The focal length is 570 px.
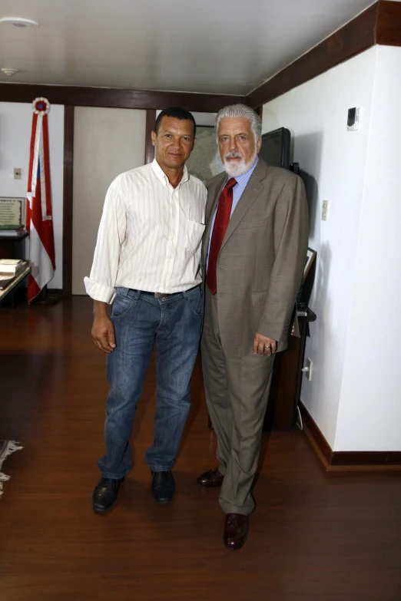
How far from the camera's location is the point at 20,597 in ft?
6.29

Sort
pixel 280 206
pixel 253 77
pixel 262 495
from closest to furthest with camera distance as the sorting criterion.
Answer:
pixel 280 206 < pixel 262 495 < pixel 253 77

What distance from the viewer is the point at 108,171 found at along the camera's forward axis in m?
6.27

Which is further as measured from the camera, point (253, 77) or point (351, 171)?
point (253, 77)

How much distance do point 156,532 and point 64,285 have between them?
4458mm

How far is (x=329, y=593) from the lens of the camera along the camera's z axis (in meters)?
2.01

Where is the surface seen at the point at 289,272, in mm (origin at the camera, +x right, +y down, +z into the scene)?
(326, -102, 2113)

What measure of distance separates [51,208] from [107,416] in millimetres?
4157

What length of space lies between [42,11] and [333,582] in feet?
9.65

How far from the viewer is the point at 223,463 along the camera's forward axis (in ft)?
8.50

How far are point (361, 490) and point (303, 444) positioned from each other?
20.0 inches

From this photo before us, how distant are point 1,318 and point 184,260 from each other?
353 centimetres

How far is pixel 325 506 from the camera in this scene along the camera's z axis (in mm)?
2543

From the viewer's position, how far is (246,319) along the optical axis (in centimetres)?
222

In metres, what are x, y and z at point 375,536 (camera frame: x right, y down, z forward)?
(0.71, 0.96, 2.34)

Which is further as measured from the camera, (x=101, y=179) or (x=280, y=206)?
(x=101, y=179)

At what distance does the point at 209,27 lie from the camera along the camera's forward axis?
3051 millimetres

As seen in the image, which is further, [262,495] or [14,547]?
[262,495]

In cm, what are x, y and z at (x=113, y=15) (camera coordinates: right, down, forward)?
(-44, -145, 293)

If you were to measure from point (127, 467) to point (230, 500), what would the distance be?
488 millimetres

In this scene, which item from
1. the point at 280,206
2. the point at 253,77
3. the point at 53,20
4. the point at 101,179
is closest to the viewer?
the point at 280,206

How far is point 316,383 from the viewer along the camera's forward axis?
3.22 metres

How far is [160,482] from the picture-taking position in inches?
99.7
